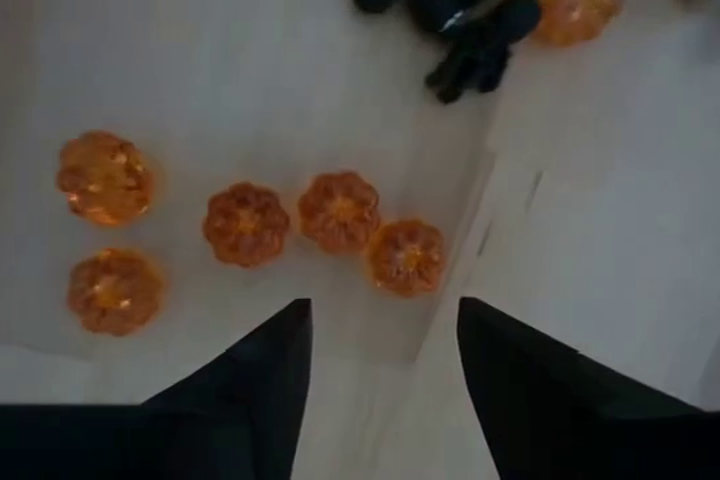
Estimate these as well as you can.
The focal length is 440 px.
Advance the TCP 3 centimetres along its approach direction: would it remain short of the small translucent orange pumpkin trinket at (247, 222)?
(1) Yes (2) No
(2) No
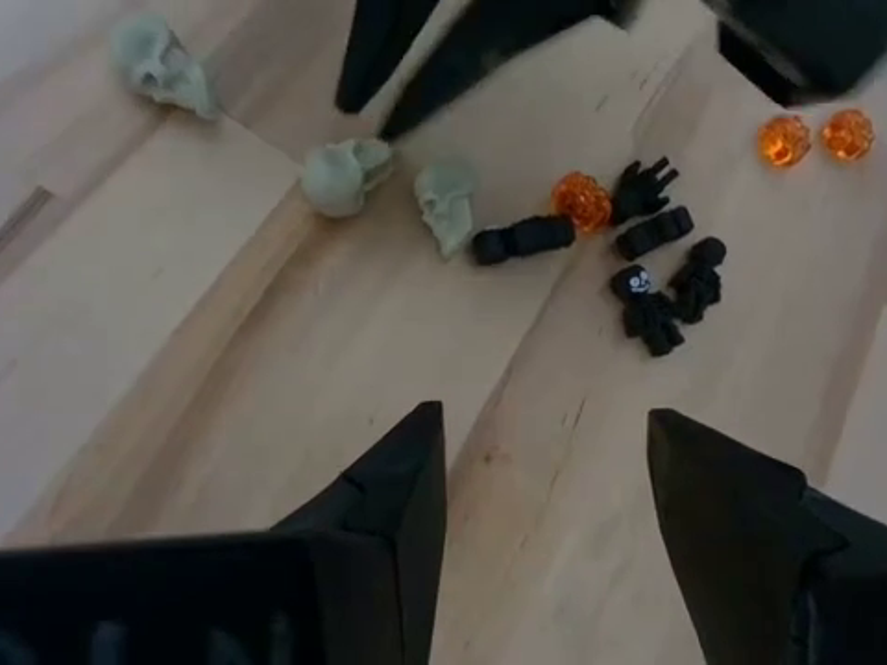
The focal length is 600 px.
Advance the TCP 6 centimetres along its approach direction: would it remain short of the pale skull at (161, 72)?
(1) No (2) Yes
(2) Yes
